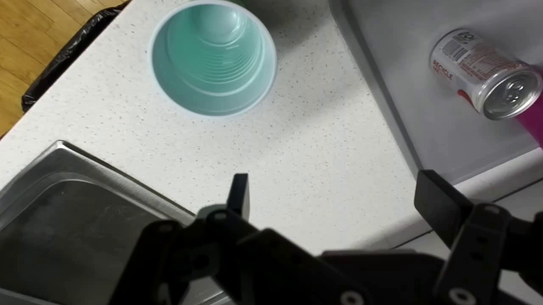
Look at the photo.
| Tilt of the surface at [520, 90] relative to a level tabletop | 2° |
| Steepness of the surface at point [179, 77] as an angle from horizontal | 82° |
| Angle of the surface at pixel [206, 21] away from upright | 85° |
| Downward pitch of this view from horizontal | 49° |
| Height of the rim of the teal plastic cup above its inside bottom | 12 cm |
